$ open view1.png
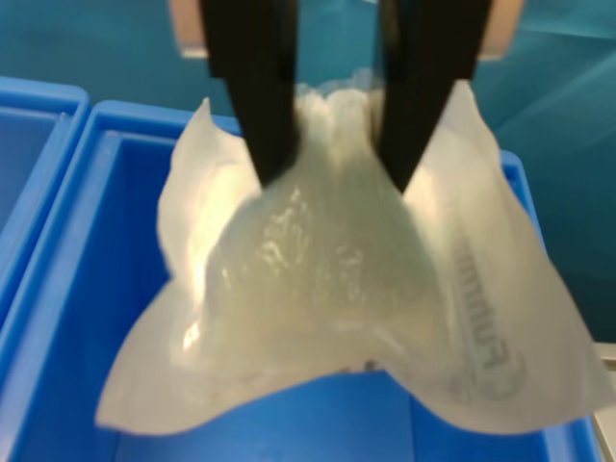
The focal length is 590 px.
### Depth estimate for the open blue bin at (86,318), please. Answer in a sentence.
The range from the camera to the open blue bin at (86,318) is 7.2 inches.

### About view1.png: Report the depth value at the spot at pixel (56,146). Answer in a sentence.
The spot at pixel (56,146) is at a depth of 7.7 inches.

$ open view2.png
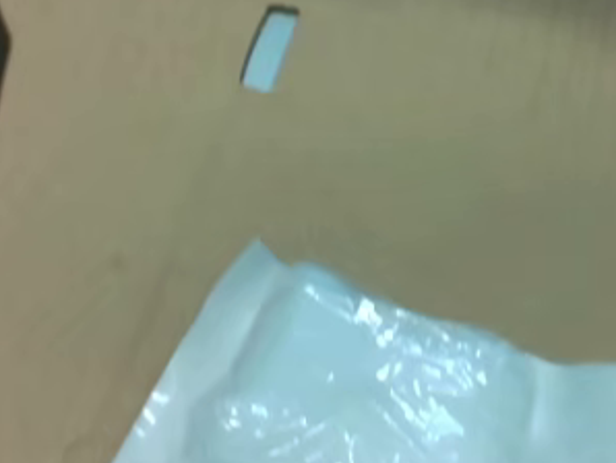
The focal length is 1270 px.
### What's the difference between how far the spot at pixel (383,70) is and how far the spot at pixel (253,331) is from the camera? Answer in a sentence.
The depth of the spot at pixel (383,70) exceeds that of the spot at pixel (253,331) by 2.9 inches.

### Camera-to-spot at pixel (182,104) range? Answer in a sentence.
In camera coordinates, the spot at pixel (182,104) has a depth of 11.3 inches.

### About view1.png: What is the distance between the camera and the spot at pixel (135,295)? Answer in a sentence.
Looking through the camera, the spot at pixel (135,295) is about 9.8 inches away.

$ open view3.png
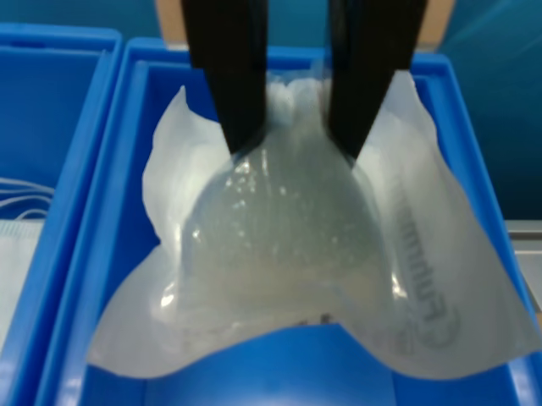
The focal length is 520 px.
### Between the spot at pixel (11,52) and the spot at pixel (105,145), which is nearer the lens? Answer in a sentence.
Between the spot at pixel (105,145) and the spot at pixel (11,52), the lens is nearest to the spot at pixel (105,145).

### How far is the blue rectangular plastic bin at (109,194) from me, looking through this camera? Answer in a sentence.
The distance from the camera to the blue rectangular plastic bin at (109,194) comes out to 7.6 inches.

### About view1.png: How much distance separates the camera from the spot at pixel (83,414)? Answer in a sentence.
The estimated depth of the spot at pixel (83,414) from the camera is 7.4 inches.

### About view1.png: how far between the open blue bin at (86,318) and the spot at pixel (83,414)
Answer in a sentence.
The distance separating the open blue bin at (86,318) and the spot at pixel (83,414) is roughly 1.3 inches.

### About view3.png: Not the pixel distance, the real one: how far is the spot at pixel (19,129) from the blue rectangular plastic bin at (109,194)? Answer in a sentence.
As the crow flies, the spot at pixel (19,129) to the blue rectangular plastic bin at (109,194) is 4.7 inches.

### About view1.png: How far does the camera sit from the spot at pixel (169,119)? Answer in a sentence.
Relative to the camera, the spot at pixel (169,119) sits at a depth of 8.1 inches.

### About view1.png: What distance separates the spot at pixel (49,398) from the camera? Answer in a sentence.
The distance from the camera to the spot at pixel (49,398) is 6.1 inches.

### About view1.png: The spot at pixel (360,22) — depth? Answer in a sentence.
Relative to the camera, the spot at pixel (360,22) sits at a depth of 15.1 inches.

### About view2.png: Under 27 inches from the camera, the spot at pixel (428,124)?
Yes

